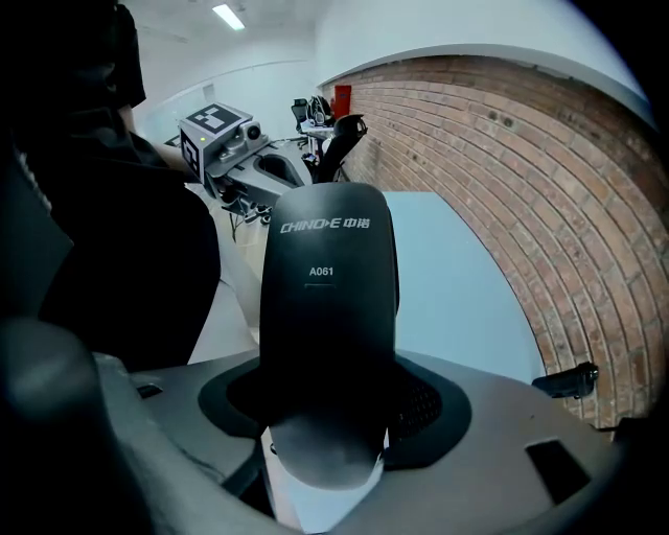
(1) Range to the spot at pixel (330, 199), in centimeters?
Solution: 8.9 centimeters
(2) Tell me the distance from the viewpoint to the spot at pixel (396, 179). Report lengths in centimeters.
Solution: 100.3 centimeters
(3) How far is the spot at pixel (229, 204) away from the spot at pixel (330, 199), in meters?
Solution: 0.187 meters
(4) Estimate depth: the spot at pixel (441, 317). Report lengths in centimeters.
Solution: 34.9 centimeters
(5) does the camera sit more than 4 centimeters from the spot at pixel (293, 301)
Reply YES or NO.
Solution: YES
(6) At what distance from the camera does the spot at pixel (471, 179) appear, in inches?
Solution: 18.6 inches
